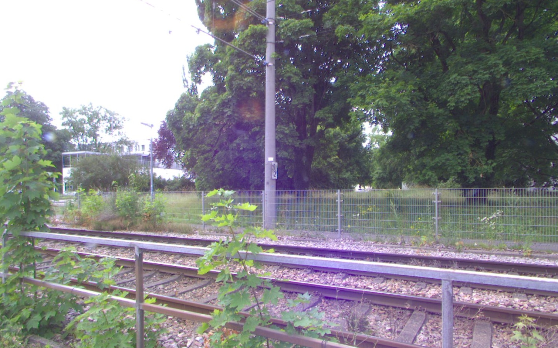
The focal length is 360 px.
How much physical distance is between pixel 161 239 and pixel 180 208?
789cm

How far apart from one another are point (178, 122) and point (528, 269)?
45.6 feet

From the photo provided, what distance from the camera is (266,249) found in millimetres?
9061

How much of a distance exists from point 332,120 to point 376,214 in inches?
164

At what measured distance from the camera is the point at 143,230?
1328cm

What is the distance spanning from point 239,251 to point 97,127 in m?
76.3

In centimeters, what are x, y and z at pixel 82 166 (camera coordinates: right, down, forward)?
(-1391, -52, 2555)

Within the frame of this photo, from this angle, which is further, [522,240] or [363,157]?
[363,157]

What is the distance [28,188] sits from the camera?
3563 mm

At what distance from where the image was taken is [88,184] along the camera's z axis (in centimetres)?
2664

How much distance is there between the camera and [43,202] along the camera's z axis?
3551 mm

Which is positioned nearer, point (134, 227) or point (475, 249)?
point (475, 249)

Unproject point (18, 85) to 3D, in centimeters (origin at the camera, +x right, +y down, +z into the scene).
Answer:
(-272, -88, 379)

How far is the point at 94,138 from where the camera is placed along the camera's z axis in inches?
3056

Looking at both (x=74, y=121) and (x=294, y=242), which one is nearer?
(x=294, y=242)

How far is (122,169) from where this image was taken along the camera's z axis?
27.0 m

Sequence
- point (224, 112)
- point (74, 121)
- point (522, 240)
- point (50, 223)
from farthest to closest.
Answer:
point (74, 121) → point (224, 112) → point (522, 240) → point (50, 223)

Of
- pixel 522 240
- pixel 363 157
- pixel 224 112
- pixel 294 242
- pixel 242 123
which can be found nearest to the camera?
pixel 522 240

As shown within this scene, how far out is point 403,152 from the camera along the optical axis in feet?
47.2

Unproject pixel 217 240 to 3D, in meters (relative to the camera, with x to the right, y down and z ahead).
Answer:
(-1.69, 1.78, 9.98)

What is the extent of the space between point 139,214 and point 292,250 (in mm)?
8461

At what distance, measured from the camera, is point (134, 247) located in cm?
932

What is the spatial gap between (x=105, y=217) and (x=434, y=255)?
12.0 metres
